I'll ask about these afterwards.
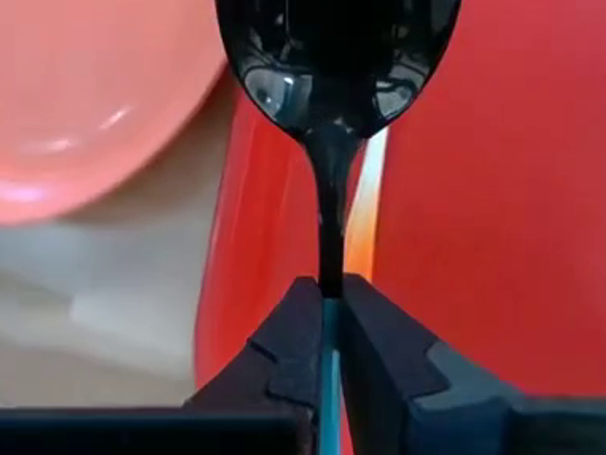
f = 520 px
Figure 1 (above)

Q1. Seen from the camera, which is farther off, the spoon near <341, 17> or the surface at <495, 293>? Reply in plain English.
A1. Between the spoon near <341, 17> and the surface at <495, 293>, the more distant from the lens is the surface at <495, 293>.

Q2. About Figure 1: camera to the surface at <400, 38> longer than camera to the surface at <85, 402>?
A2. Nope.

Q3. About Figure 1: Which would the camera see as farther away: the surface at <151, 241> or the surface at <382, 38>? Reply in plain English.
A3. Between the surface at <151, 241> and the surface at <382, 38>, the object deeper in the scene is the surface at <151, 241>.

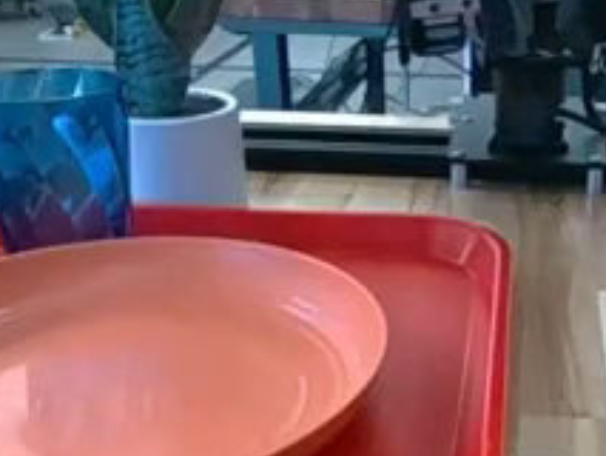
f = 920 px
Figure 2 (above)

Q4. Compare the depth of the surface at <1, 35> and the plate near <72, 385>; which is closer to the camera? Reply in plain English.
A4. When the surface at <1, 35> and the plate near <72, 385> are compared by distance to the camera, the closer is the plate near <72, 385>.

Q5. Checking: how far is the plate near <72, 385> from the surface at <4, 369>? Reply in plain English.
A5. Going straight from the plate near <72, 385> to the surface at <4, 369> covers 0.041 m.

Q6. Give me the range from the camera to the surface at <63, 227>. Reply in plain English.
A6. The picture puts the surface at <63, 227> at a depth of 0.555 m.

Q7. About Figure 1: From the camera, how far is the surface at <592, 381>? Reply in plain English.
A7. From where the picture was taken, the surface at <592, 381> is about 0.191 m away.

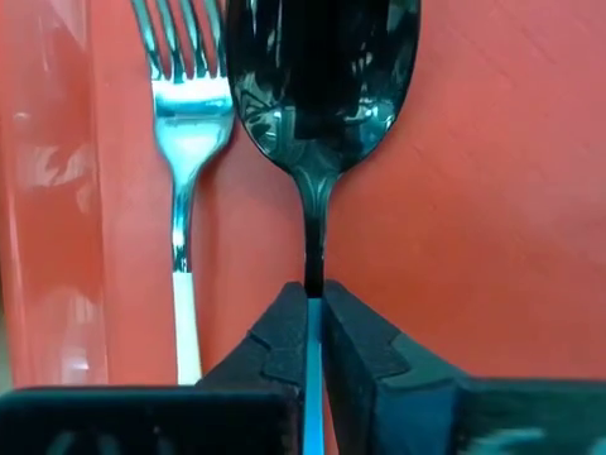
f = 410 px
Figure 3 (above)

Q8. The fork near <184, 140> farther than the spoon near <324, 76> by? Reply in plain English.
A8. The depth of the fork near <184, 140> minus the depth of the spoon near <324, 76> comes out to 0.025 m.

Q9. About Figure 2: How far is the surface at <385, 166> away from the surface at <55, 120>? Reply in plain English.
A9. The direct distance between the surface at <385, 166> and the surface at <55, 120> works out to 0.311 m.

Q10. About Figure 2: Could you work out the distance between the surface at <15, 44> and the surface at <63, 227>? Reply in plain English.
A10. Measured point to point, the surface at <15, 44> and the surface at <63, 227> are 5.073 m apart.

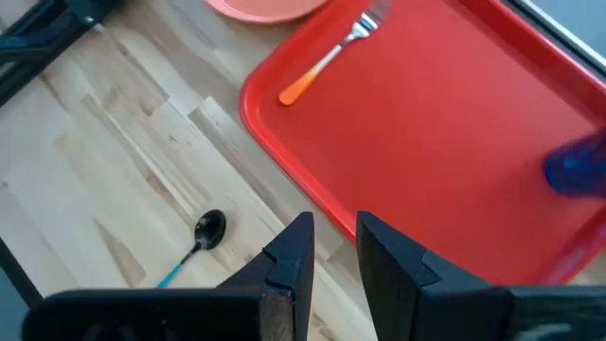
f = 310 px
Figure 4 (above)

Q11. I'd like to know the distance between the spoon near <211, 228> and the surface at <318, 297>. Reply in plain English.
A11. Between the spoon near <211, 228> and the surface at <318, 297>, the distance is 0.162 m.

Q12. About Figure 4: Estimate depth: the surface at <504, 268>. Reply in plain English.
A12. The camera depth at the surface at <504, 268> is 0.373 m.

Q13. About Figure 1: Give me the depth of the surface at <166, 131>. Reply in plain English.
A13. From where the picture was taken, the surface at <166, 131> is about 0.201 m away.

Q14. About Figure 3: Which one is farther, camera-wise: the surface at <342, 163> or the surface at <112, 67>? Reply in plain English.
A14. Of the surface at <342, 163> and the surface at <112, 67>, the one sitting further away is the surface at <112, 67>.

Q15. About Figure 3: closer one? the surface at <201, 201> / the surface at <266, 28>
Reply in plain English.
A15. Of the surface at <201, 201> and the surface at <266, 28>, nearest the camera position is the surface at <266, 28>.

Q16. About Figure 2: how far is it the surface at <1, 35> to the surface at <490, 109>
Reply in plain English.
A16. The direct distance between the surface at <1, 35> and the surface at <490, 109> works out to 5.104 m.

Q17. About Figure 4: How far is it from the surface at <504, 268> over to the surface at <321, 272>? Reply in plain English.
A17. The distance from the surface at <504, 268> to the surface at <321, 272> is 0.225 m.

